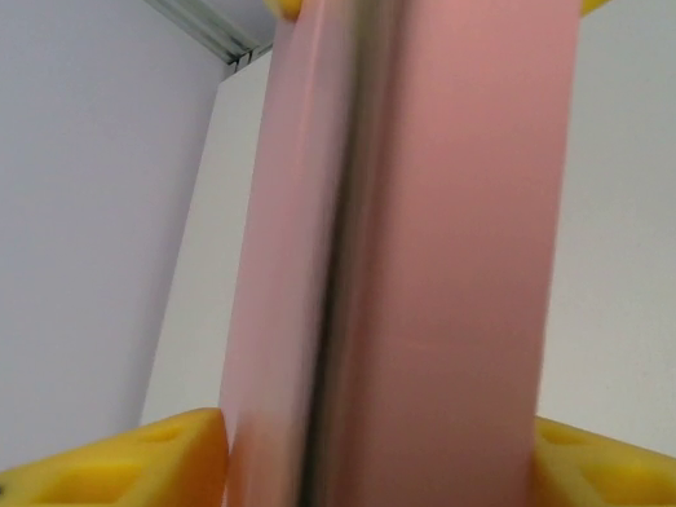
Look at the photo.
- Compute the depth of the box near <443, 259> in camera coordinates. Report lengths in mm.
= 64
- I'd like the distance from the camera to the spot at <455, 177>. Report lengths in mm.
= 65
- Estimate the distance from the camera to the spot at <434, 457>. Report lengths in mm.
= 65
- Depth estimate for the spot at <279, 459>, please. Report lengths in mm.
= 68
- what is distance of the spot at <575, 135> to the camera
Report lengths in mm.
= 325
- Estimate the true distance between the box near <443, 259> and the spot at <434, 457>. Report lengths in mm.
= 26
